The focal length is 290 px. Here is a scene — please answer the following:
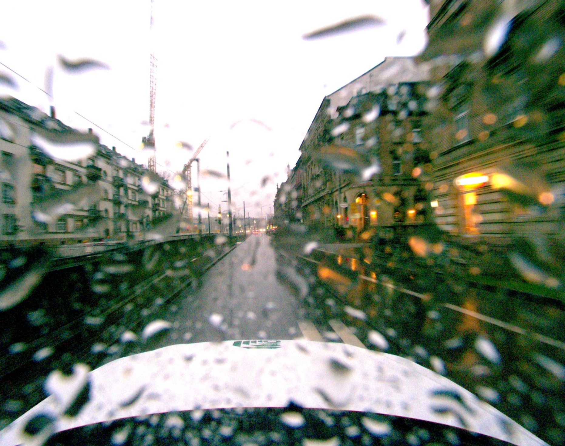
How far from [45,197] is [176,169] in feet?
97.9

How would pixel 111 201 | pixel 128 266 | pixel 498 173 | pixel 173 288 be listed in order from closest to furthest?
pixel 128 266, pixel 173 288, pixel 498 173, pixel 111 201

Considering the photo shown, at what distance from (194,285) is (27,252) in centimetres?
3148

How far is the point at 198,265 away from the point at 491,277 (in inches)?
372

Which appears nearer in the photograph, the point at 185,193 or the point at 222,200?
the point at 185,193

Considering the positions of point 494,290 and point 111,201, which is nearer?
point 494,290

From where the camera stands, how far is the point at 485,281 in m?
8.33

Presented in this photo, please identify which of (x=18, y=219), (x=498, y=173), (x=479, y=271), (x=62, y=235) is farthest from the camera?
(x=62, y=235)

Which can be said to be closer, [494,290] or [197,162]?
[494,290]

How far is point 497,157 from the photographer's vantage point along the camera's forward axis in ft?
44.7

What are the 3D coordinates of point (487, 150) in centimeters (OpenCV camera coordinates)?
(884, -313, 1397)

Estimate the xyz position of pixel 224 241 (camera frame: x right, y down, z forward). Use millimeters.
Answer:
(-4691, 1492, 22779)

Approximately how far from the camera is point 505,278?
858 cm

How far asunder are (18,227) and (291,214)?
3382cm

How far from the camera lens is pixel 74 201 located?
38.2 m

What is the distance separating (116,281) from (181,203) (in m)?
9.42

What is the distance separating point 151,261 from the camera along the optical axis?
680cm

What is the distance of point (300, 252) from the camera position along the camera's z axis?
151 ft

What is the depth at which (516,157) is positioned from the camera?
12717 mm

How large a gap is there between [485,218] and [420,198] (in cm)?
1955

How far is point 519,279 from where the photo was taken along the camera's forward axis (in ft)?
27.3

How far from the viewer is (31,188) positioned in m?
30.3

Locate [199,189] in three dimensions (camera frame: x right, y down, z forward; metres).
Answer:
(-4.19, -1.63, 14.22)
